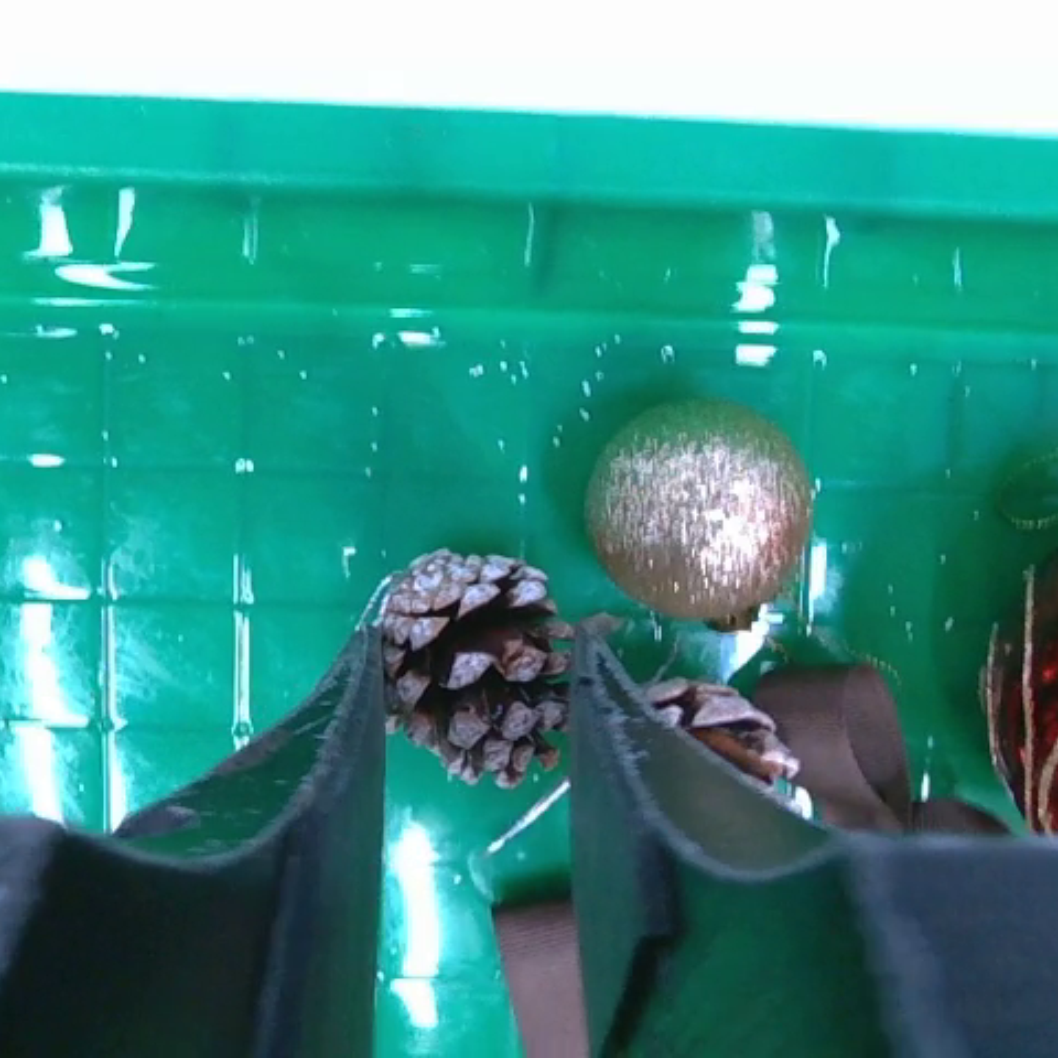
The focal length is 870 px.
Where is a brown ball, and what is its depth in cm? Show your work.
Location: (697, 490)
Opposite edges: (601, 459), (796, 556)
Size in pixels = √((796 - 601)² + (556 - 459)²) = 218 px
Real size ≈ 3.5 cm
Distance = focal length × real size / size in pixels = 870 × 3.5 / 218 = 14.0 cm
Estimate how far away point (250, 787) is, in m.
0.08
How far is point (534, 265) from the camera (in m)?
0.16
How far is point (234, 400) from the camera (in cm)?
16.4
